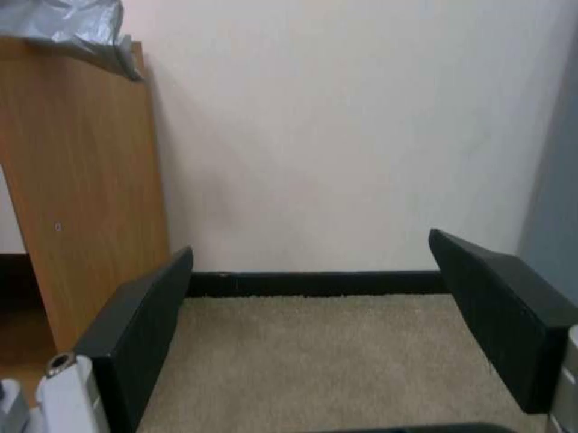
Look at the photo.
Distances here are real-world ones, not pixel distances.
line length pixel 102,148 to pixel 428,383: 25.3 in
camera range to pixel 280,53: 22.3 in
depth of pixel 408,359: 23.8 in
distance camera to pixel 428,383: 22.1 in
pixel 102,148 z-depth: 16.7 in
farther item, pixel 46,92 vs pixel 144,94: Pixel 144,94
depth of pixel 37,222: 12.4 in
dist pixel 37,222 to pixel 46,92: 4.3 in
